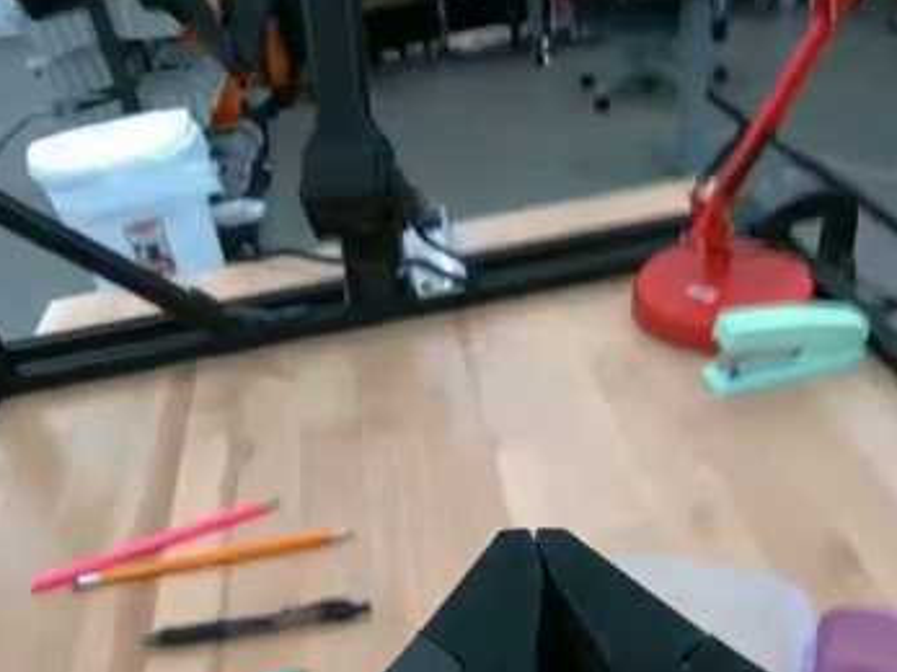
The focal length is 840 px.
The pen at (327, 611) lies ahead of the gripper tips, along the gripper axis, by 33.4 centimetres.
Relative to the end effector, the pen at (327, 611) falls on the left.
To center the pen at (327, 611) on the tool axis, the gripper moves 8.3 centimetres to the left and 22.8 centimetres down.
